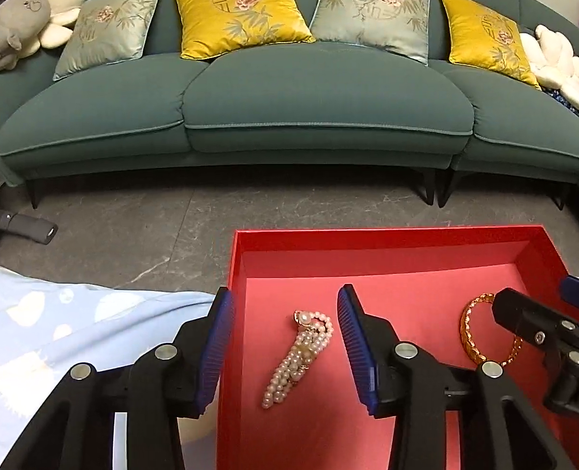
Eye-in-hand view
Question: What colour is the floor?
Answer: The floor is grey.

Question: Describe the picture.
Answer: Black gripper jaws with blue pads reach over a red tray holding a beaded pearl-like strand and a gold-coloured bracelet, with a green sofa and cushions behind.

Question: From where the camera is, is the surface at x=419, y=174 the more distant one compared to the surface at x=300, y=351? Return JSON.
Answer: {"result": true}

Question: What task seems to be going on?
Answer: The gripper seems to be picking up or placing jewellery in a tray.

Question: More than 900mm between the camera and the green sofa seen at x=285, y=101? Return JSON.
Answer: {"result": false}

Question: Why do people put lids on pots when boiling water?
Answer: A lid traps heat, so the water boils faster.

